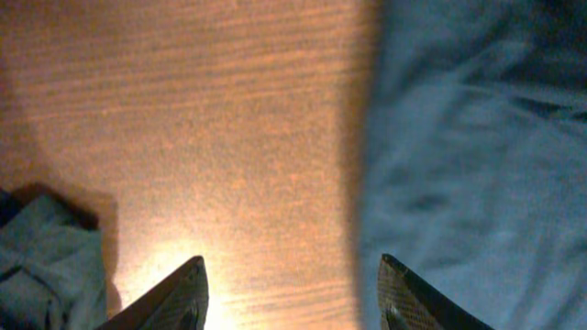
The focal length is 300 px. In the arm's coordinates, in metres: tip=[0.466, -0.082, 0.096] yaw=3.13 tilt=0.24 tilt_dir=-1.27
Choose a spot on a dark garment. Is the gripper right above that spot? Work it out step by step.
Dark garment: pixel (51, 269)
Where the gripper would land: (305, 182)
Gap right in the picture: about -0.169 m
Gap up in the picture: about -0.060 m
Picture right, in the arm's axes = (cos(yaw), sin(yaw)) = (cos(3.13), sin(3.13)) = (-1.000, 0.012)
Picture up, in the arm's axes = (-sin(yaw), cos(yaw)) = (-0.012, -1.000)
Move = gap right * picture right + gap up * picture up = -0.169 * (-1.000, 0.012) + (-0.060) * (-0.012, -1.000) = (0.170, 0.058) m
New position = tip + move = (0.466, -0.082) + (0.170, 0.058) = (0.636, -0.024) m
Distance to move = sqrt(0.170^2 + 0.058^2) = 0.180 m
Lined up (within 0.02 m)? 0.180 >= 0.02, so no
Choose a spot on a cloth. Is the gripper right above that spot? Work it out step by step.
Cloth: pixel (473, 200)
Where the gripper would land: (305, 182)
Gap right in the picture: about 0.108 m
Gap up in the picture: about -0.010 m
Picture right, in the arm's axes = (cos(yaw), sin(yaw)) = (cos(3.13), sin(3.13)) = (-1.000, 0.012)
Picture up, in the arm's axes = (-sin(yaw), cos(yaw)) = (-0.012, -1.000)
Move = gap right * picture right + gap up * picture up = 0.108 * (-1.000, 0.012) + (-0.010) * (-0.012, -1.000) = (-0.108, 0.011) m
New position = tip + move = (0.466, -0.082) + (-0.108, 0.011) = (0.358, -0.071) m
Distance to move = sqrt((-0.108)^2 + 0.011^2) = 0.109 m
Lined up (within 0.02 m)? 0.109 >= 0.02, so no
